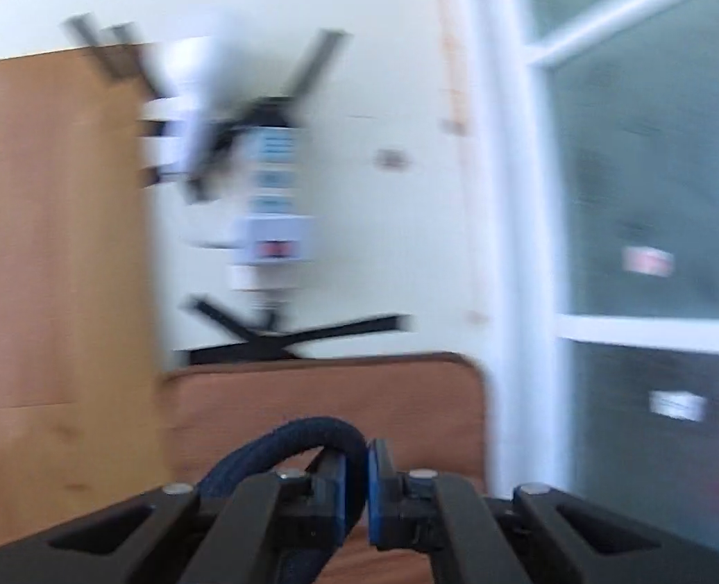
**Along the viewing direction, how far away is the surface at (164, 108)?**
about 501 millimetres

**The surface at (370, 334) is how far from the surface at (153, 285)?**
about 242 millimetres

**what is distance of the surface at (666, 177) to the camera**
about 409 millimetres

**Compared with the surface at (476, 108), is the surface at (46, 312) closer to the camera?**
yep

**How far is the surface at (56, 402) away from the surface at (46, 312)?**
about 93 millimetres

